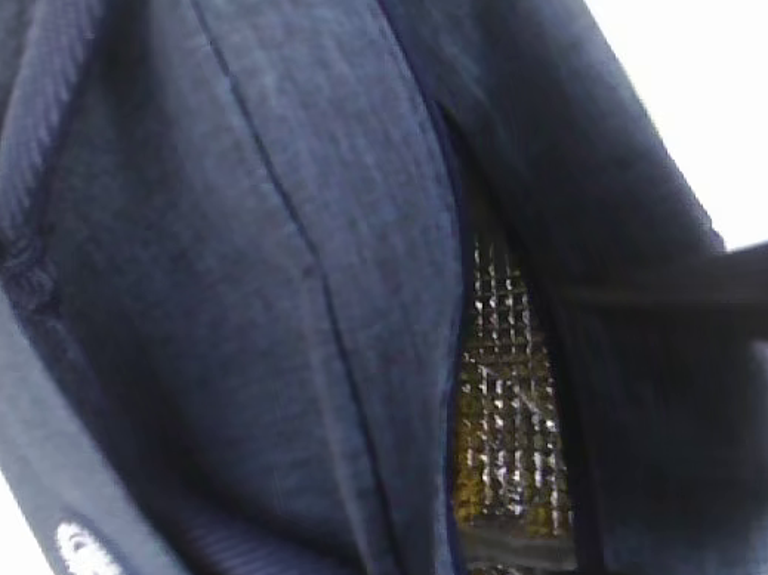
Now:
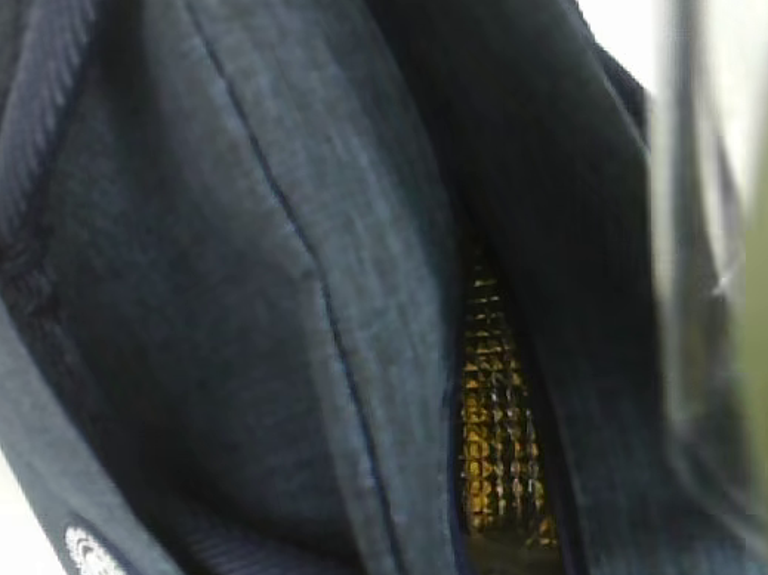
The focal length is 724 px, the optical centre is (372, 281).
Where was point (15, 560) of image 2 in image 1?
[10, 559]
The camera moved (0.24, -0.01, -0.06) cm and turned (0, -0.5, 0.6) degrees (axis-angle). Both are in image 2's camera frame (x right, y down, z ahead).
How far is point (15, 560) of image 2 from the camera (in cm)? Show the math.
Match in image 1: (10, 559)
Lens distortion: small
Without the rotation = (10, 559) rotated by (0, 0.5, -0.6) degrees = (21, 562)
Disparity in x = 21 - 15 = 6 px, too small to triangulate
Depth by eye ≈ 25.9 cm
